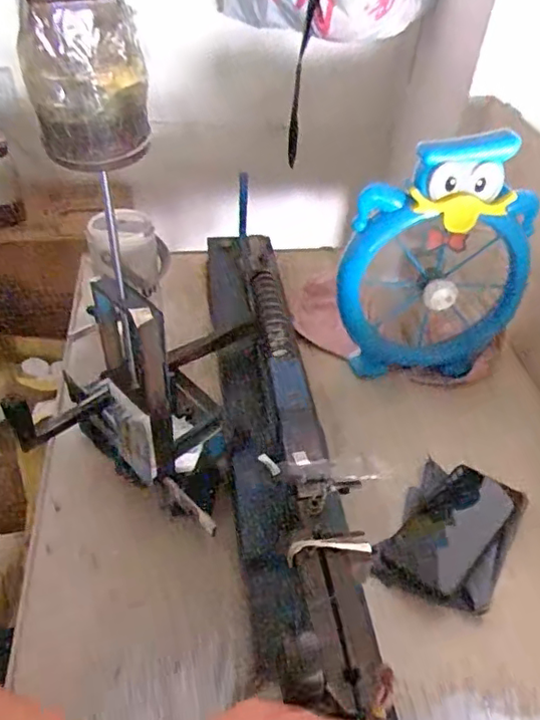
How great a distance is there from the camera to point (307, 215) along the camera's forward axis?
140.6 cm

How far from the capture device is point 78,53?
28.2 centimetres

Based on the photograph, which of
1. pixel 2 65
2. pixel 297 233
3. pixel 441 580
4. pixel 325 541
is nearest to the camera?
pixel 325 541

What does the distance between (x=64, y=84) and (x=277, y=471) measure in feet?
0.982

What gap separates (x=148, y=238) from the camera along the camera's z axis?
0.721 m

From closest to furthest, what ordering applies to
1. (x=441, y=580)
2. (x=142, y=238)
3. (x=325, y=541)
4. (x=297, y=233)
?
1. (x=325, y=541)
2. (x=441, y=580)
3. (x=142, y=238)
4. (x=297, y=233)

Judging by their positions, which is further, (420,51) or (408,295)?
(420,51)

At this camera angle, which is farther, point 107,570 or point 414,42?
point 414,42

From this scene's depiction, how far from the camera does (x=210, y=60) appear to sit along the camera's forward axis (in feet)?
3.407

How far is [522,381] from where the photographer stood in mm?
731

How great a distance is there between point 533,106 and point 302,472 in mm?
906

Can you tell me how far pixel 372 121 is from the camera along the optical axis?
1.170 metres

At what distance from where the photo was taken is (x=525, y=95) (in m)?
0.990

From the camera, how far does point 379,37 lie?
0.972 metres

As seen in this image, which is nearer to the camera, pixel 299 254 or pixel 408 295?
pixel 408 295

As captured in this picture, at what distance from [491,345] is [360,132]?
63.3 centimetres

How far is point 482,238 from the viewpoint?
2.239 feet

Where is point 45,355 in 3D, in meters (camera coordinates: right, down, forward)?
(-0.438, -0.008, 1.160)

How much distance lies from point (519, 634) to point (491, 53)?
797 millimetres

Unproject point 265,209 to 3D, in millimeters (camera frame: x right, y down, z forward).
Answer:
(-10, -358, 1383)

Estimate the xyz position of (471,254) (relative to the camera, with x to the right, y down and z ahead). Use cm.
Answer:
(24.1, -12.6, 68.8)

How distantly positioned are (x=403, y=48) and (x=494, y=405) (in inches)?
26.93

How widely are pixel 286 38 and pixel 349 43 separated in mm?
122
